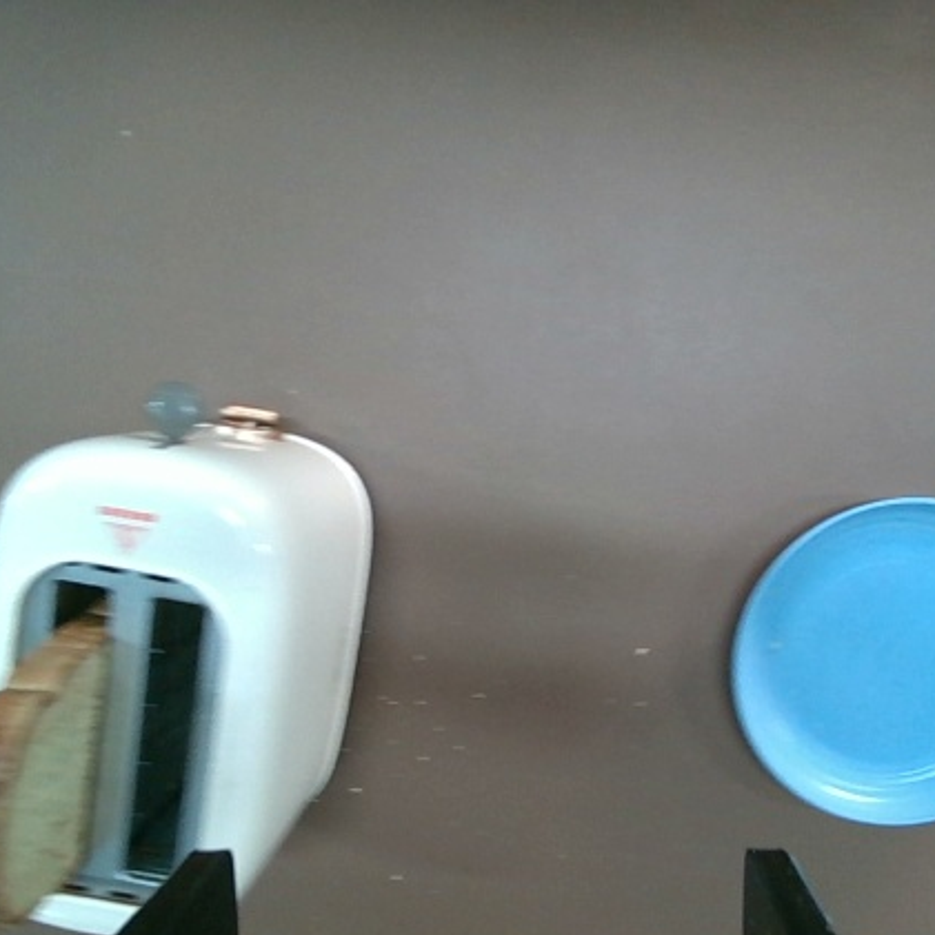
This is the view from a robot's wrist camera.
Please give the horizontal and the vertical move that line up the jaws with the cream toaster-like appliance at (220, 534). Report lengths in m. 0.123 m to the left; 0.049 m up
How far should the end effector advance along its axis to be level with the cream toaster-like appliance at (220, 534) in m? around 0.190 m
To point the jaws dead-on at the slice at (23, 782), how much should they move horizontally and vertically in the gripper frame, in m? 0.185 m to the left; 0.041 m down
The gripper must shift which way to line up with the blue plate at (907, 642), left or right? right
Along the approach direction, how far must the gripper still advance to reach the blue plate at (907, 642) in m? around 0.354 m
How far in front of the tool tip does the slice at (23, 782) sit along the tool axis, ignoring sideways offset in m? around 0.150 m
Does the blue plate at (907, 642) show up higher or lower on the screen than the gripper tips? higher
